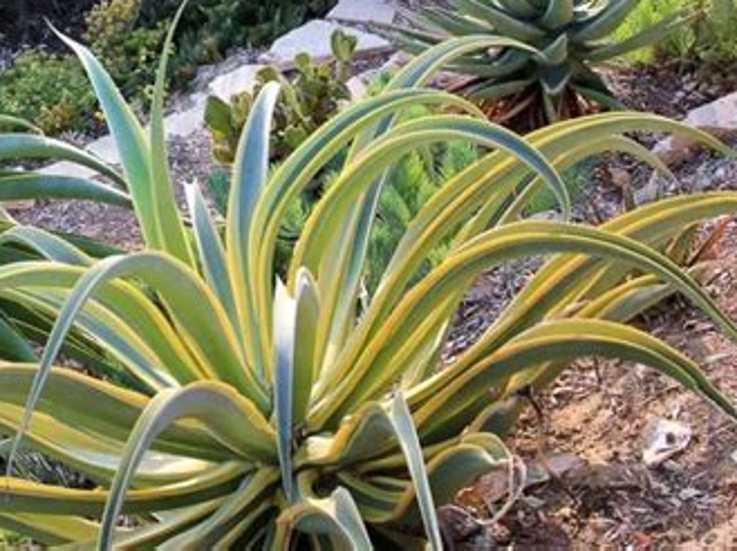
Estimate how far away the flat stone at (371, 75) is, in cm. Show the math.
Endpoints: (349, 92), (409, 58)
Real size: about 24.9 cm
Size in pixels = sqrt((409 - 349)^2 + (92 - 58)^2) = 69 px
Focal length: about 1340 px
Distance from the camera = focal length * real size / size in pixels = 1340 * 24.9 / 69 = 483.6 cm
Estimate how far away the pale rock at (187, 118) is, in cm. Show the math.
Endpoints: (164, 129), (205, 98)
Real size: about 20.3 cm
Size in pixels = sqrt((205 - 164)^2 + (129 - 98)^2) = 51 px
Distance from the camera = focal length * real size / size in pixels = 1340 * 20.3 / 51 = 533.4 cm
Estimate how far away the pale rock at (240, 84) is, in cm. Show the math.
Endpoints: (208, 89), (265, 66)
Real size: about 25.1 cm
Size in pixels = sqrt((265 - 208)^2 + (89 - 66)^2) = 61 px
Distance from the camera = focal length * real size / size in pixels = 1340 * 25.1 / 61 = 551.4 cm
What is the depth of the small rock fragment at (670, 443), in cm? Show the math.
Endpoints: (645, 441), (690, 441)
Real size: about 7.8 cm
Size in pixels = 690 - 645 = 45 px
Distance from the camera = focal length * real size / size in pixels = 1340 * 7.8 / 45 = 232.3 cm
